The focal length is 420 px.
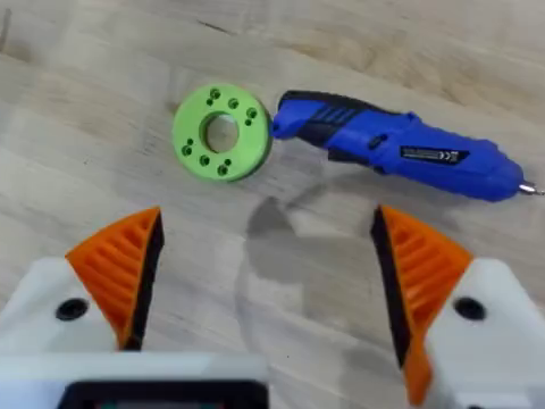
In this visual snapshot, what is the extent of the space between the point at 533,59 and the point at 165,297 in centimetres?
39.3

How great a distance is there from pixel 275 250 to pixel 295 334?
8.1cm

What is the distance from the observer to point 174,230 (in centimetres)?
40.3

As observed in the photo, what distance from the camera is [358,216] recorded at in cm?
37.9

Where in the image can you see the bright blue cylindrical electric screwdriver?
(397, 145)

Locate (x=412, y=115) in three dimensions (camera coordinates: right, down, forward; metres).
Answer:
(0.112, -0.071, 0.334)

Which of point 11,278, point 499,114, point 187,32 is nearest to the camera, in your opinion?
point 499,114

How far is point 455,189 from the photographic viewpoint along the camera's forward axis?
33.1 cm

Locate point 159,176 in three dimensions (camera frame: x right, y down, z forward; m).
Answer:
(-0.110, -0.027, 0.402)

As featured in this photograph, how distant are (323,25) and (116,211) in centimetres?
26.6

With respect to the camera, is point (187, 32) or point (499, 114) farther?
point (187, 32)

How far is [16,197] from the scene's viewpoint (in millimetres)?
424

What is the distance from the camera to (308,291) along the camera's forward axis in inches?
15.27

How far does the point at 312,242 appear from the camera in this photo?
0.386 meters

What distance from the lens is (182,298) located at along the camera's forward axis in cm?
40.5

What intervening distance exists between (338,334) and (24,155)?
362 mm

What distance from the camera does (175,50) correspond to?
1.297 feet

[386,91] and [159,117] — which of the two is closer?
[386,91]
